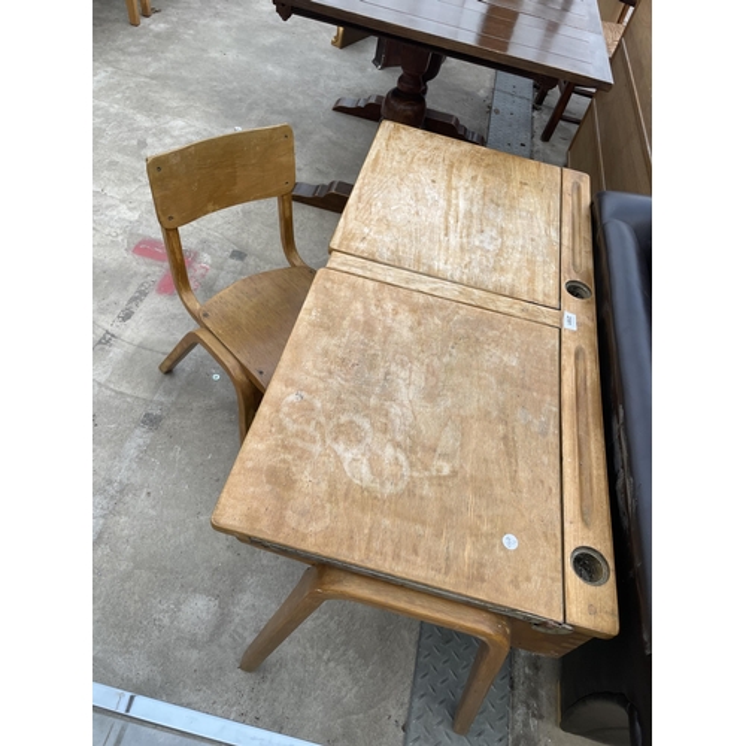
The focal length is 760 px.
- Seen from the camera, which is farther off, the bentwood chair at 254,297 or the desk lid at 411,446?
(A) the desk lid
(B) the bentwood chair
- (B) the bentwood chair
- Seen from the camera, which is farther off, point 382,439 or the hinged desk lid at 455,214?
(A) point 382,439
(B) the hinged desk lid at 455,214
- (B) the hinged desk lid at 455,214
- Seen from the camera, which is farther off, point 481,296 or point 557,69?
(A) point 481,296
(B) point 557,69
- (B) point 557,69
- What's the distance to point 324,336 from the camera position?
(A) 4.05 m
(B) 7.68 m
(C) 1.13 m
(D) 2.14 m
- (C) 1.13 m
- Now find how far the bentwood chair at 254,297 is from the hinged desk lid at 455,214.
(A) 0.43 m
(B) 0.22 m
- (A) 0.43 m
